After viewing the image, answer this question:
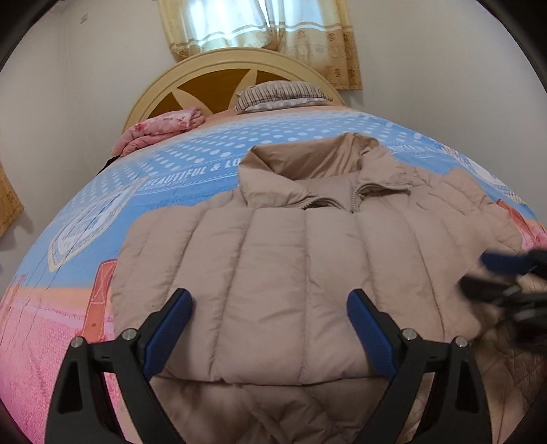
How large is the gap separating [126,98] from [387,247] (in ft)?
6.565

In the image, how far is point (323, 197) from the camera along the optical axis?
24.9 cm

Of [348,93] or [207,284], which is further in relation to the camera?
[348,93]

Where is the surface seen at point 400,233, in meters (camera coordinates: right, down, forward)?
(0.115, 0.001, 0.154)

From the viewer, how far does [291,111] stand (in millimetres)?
1019

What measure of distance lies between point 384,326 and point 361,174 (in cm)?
25.7

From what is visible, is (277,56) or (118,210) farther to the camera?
(277,56)

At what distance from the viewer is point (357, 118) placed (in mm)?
740

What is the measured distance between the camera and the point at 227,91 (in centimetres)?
128.8

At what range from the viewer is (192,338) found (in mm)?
100

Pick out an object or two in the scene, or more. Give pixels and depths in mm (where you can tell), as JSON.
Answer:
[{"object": "striped pillow", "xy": [279, 94], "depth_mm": 1121}, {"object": "curtain", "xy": [267, 27]}, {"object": "cream headboard", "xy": [212, 75], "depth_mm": 1186}, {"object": "bed sheet", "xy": [188, 164], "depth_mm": 523}, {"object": "beige quilted puffer jacket", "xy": [274, 246], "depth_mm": 150}, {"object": "folded pink blanket", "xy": [160, 126], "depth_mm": 942}]

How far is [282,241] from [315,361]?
8.8 centimetres

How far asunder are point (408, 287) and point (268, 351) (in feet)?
0.336

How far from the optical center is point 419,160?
362mm

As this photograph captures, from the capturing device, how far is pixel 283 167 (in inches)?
12.36

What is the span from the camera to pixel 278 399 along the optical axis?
0.268 feet

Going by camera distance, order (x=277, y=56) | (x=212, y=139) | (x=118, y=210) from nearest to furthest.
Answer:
(x=118, y=210)
(x=212, y=139)
(x=277, y=56)

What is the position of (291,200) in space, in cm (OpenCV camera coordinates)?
(2.9, -3.8, 25.0)
